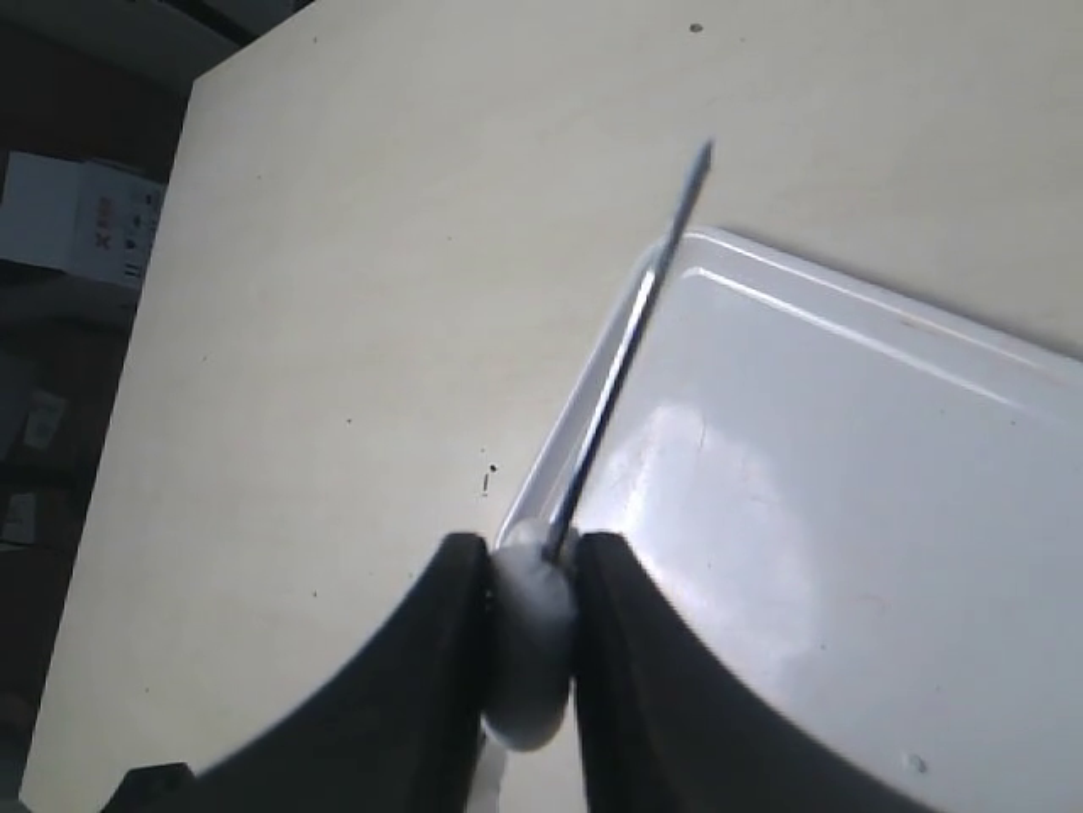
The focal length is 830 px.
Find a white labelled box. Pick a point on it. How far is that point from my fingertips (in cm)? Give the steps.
Where the fingertips would meet: at (534, 592), depth ≈ 12.0 cm
White labelled box: at (76, 222), depth ≈ 137.4 cm
Forward = object depth - fingertip depth = 137.4 - 12.0 = 125.4 cm
Right of the fingertips ≈ -75.3 cm
Down from the fingertips ≈ -27.4 cm
Total distance = √(forward² + right² + down²) = √(125.4² + (-75.3)² + (-27.4)²) = 148.8 cm
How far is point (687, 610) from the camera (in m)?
0.321
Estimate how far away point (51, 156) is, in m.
1.486
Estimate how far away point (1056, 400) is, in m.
0.253
